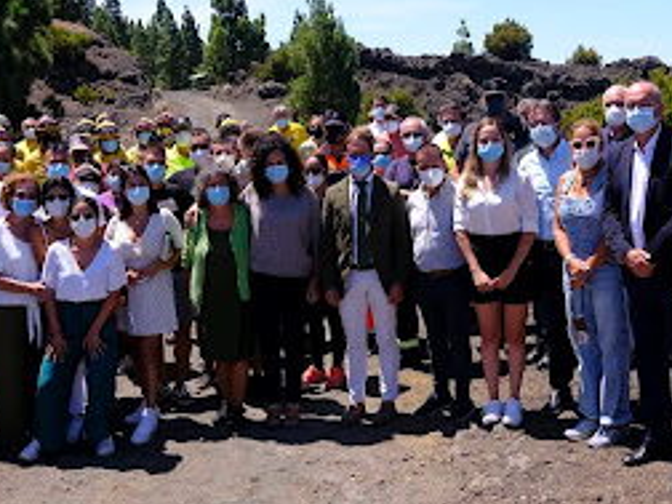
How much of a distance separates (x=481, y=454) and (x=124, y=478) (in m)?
2.35

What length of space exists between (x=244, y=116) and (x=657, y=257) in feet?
155

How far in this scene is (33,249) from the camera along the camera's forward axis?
681cm

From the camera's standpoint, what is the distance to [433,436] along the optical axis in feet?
23.2

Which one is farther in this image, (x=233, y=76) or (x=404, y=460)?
(x=233, y=76)

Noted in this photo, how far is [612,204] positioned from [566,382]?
1995mm

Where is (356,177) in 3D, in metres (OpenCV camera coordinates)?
(0.15, -0.56, 7.16)

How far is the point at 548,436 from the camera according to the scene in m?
6.70

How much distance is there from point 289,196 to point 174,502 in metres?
2.39

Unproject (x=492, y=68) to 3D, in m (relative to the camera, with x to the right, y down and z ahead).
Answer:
(9.18, -10.81, 55.77)

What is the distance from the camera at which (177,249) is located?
737 centimetres

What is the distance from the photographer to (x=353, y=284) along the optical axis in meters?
7.24

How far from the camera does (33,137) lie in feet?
38.9

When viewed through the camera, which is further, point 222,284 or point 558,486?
point 222,284

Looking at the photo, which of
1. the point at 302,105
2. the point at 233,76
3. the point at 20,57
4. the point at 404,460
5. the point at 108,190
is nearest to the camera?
the point at 404,460

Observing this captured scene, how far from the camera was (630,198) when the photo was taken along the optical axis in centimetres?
584

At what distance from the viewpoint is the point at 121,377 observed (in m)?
9.39

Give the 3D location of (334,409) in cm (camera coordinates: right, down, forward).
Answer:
(0, 126, 790)

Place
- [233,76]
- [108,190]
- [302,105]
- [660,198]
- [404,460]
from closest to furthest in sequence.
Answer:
1. [660,198]
2. [404,460]
3. [108,190]
4. [302,105]
5. [233,76]

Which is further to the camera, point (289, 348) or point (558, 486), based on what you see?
point (289, 348)

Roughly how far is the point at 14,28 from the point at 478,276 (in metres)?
18.1

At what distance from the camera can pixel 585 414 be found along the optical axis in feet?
21.7

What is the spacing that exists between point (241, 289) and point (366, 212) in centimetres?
108
